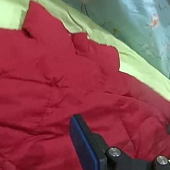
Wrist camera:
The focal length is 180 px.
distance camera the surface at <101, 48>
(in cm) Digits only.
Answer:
39.6
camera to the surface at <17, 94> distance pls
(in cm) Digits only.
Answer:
15.6
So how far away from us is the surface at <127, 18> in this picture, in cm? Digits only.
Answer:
50.6
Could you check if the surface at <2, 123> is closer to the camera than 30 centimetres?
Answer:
yep
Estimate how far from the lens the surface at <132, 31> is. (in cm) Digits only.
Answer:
55.6
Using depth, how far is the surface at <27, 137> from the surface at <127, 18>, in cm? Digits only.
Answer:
47.3
